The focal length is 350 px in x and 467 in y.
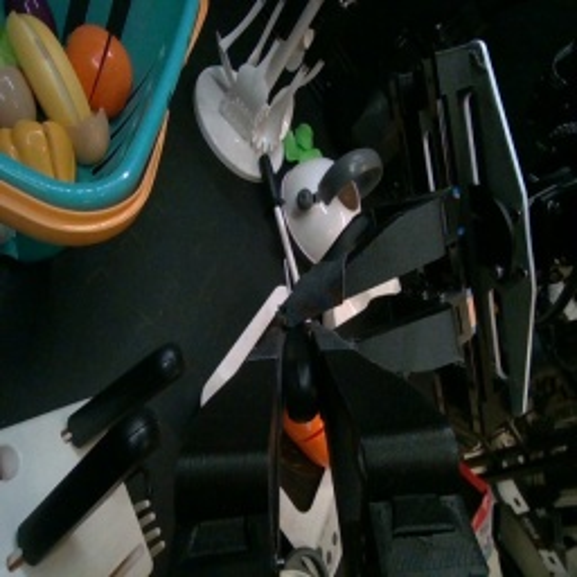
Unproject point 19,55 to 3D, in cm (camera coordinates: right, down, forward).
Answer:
(-19.5, -13.1, 25.8)

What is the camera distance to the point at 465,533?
0.07 m

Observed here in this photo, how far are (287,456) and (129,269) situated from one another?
0.618 feet

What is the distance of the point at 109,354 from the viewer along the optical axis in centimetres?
27.6

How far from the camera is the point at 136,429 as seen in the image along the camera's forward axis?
0.12 meters

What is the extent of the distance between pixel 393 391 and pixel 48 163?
0.877 ft

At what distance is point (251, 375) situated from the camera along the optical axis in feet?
0.35

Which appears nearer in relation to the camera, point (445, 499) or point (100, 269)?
point (445, 499)

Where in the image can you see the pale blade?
(244,350)

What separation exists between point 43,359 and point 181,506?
9.18 inches

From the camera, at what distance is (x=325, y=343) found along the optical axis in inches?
4.84

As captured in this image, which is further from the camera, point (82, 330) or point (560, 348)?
point (560, 348)

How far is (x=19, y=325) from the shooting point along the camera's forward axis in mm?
245

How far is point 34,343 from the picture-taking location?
0.25 m

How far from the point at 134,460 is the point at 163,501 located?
17.4 cm

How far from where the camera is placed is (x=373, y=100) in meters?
0.56

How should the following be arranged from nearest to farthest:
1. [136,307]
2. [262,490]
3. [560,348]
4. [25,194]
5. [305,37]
[262,490]
[25,194]
[136,307]
[305,37]
[560,348]

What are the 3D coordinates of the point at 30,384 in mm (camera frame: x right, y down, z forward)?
(-173, 48, 239)
